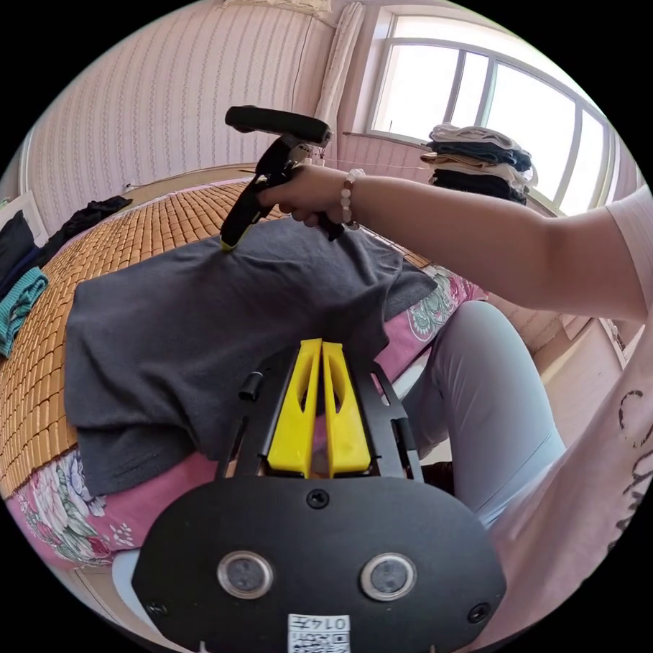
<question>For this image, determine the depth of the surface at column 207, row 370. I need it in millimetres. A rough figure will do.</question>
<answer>142</answer>
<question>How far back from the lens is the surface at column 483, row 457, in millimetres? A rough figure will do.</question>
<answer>204</answer>
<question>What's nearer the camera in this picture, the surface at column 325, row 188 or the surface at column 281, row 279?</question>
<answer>surface at column 325, row 188</answer>
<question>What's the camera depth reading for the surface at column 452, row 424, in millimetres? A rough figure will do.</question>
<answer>283</answer>
